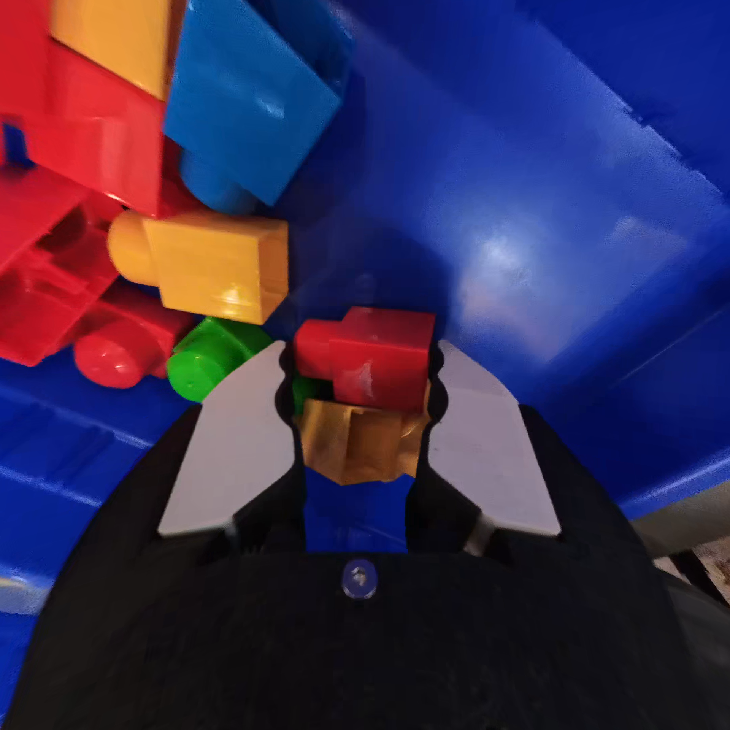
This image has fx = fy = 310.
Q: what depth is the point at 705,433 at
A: 11.5 cm
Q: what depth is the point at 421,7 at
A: 8.7 cm
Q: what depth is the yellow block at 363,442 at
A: 14.0 cm
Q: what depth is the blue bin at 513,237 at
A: 11.9 cm
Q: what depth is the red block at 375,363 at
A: 11.7 cm
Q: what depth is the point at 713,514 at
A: 20.4 cm
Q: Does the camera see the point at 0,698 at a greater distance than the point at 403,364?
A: yes
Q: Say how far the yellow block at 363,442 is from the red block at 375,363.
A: 4.3 cm
